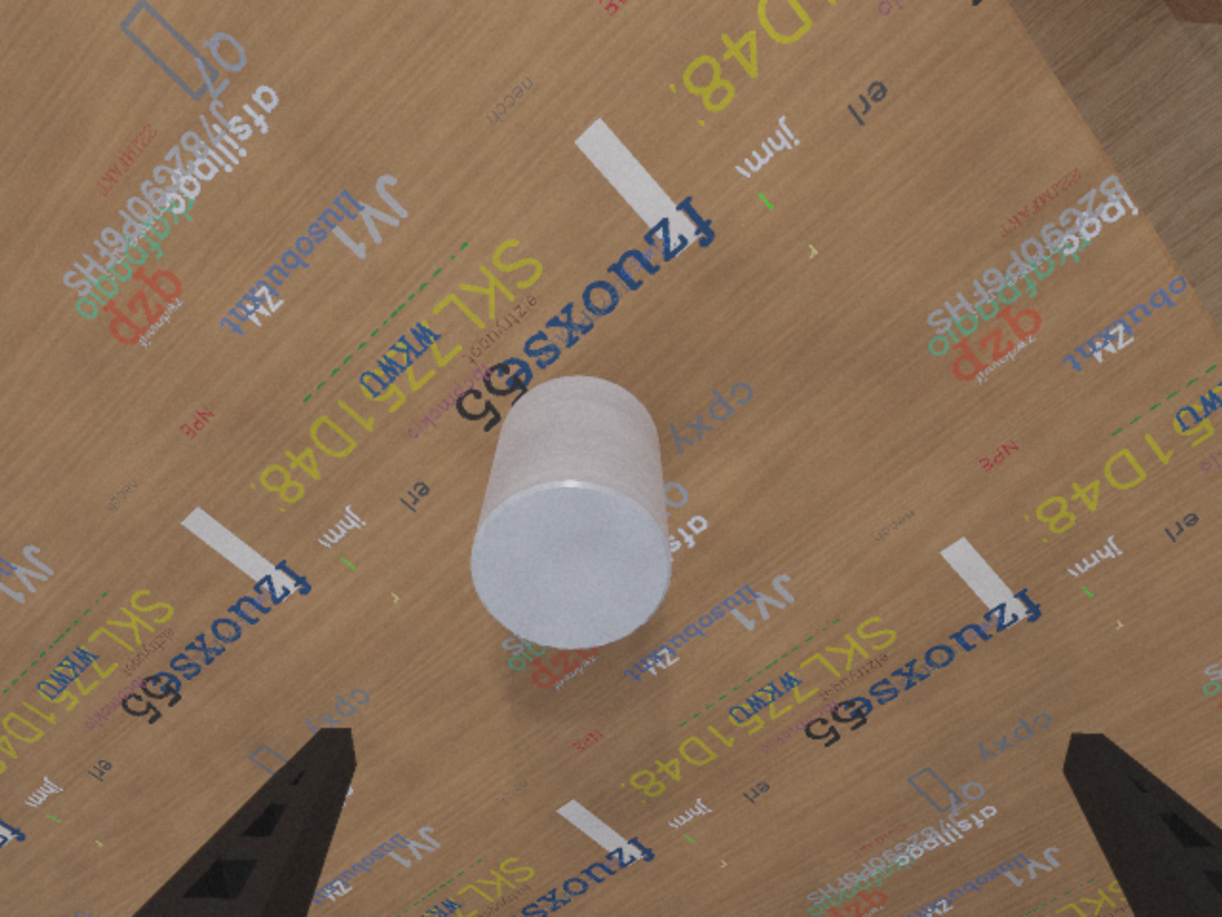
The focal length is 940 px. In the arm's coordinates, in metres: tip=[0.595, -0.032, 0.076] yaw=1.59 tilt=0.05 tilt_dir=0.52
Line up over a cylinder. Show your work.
Cylinder: pixel (573, 516)
Going straight down, the gripper lands at: (658, 366)
Error right in the picture: about -0.022 m
Error up in the picture: about -0.011 m
Picture right, in the arm's axes = (cos(yaw), sin(yaw)) = (cos(1.59), sin(1.59)) = (-0.019, 1.000)
Picture up, in the arm's axes = (-sin(yaw), cos(yaw)) = (-1.000, -0.019)
Move = error right * picture right + error up * picture up = -0.022 * (-0.019, 1.000) + (-0.011) * (-1.000, -0.019) = (0.011, -0.022) m
New position = tip + move = (0.595, -0.032) + (0.011, -0.022) = (0.606, -0.054) m
Length of the move = sqrt(0.011^2 + (-0.022)^2) = 0.025 m
Lined up already (within 0.02 m)? 0.025 >= 0.02, so no
